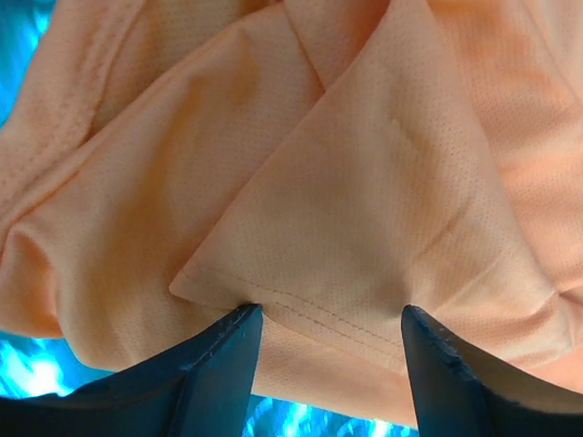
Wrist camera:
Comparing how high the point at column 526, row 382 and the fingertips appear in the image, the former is lower.
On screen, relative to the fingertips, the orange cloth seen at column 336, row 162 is higher.
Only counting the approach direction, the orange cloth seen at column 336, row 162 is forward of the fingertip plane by 24 mm.
